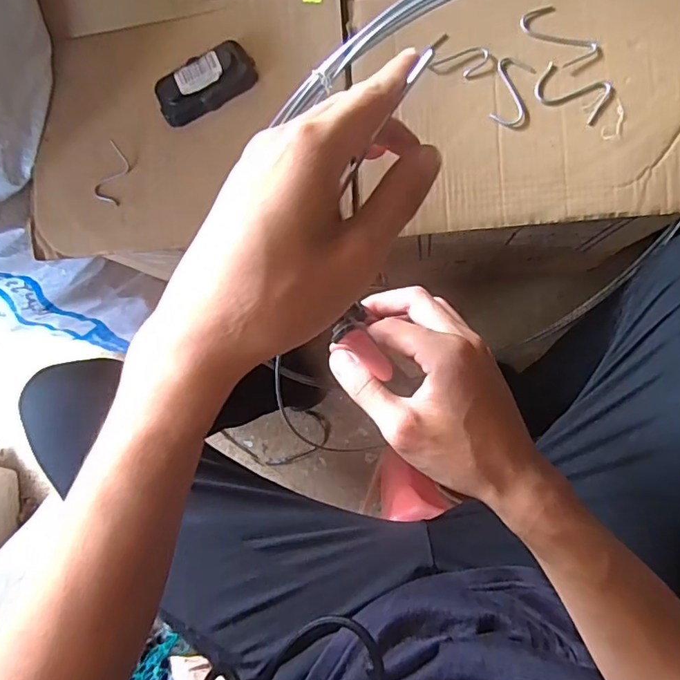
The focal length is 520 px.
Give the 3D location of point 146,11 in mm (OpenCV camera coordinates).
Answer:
(-211, -359, 590)

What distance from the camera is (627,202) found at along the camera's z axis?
1.658 ft

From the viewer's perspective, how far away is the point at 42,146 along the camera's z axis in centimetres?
61.4

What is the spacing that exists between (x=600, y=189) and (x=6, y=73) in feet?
2.01

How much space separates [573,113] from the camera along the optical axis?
1.698 feet

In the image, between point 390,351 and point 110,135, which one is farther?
point 110,135

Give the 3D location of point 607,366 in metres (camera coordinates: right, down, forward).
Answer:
(0.247, 0.026, 0.476)

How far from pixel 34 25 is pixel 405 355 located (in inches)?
22.91

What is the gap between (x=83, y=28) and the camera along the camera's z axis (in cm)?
60.5

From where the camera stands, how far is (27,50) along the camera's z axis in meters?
0.58

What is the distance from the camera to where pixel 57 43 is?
61.2 centimetres

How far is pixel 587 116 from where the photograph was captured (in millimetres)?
514

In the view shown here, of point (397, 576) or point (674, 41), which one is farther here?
point (674, 41)

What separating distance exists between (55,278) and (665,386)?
781 mm

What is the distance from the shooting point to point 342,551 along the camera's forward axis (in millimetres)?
477

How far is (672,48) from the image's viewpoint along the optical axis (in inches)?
20.07

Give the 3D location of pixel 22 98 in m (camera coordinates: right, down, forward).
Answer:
(-0.343, -0.260, 0.583)

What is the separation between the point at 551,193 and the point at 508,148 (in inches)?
2.47

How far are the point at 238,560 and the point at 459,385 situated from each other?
0.946 feet

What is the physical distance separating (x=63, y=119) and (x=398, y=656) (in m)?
0.64

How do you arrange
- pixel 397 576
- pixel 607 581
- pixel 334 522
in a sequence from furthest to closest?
pixel 334 522 > pixel 397 576 > pixel 607 581

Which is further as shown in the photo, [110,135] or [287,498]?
[110,135]

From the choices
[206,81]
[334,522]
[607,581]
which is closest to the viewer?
[607,581]
